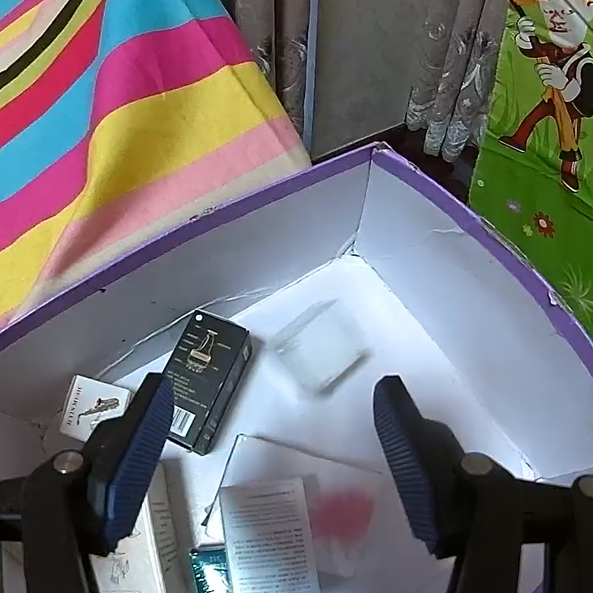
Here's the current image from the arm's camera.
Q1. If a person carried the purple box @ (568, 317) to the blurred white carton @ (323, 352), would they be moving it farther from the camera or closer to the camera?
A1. farther

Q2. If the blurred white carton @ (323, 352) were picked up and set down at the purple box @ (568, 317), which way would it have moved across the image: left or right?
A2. right

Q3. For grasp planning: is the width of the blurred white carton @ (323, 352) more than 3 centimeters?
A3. Yes.

